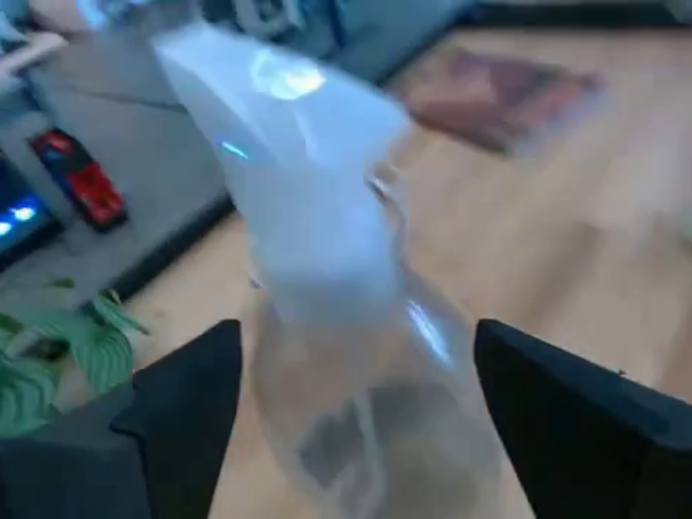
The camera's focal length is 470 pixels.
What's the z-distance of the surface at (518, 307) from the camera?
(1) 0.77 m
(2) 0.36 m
(2)
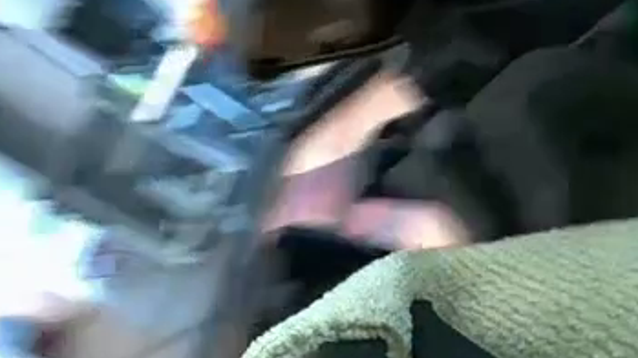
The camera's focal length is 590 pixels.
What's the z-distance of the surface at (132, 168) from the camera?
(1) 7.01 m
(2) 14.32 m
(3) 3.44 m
(3)
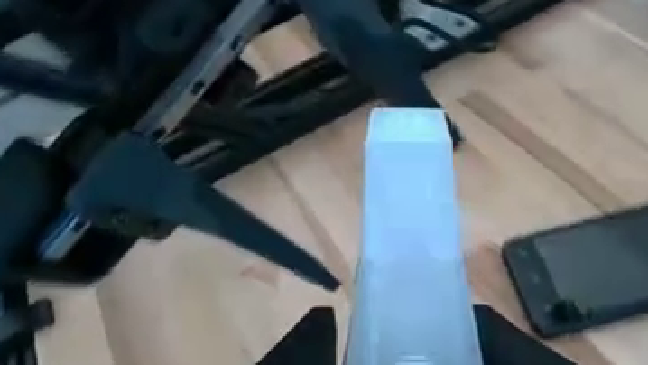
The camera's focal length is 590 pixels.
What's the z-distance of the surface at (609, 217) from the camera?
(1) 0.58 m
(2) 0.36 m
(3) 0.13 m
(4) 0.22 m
(2)
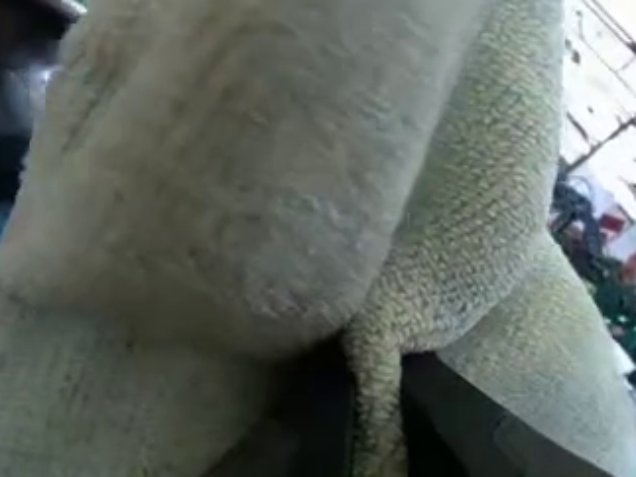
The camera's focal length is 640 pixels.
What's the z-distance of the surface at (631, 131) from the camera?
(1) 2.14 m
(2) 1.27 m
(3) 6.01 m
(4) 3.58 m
(4)
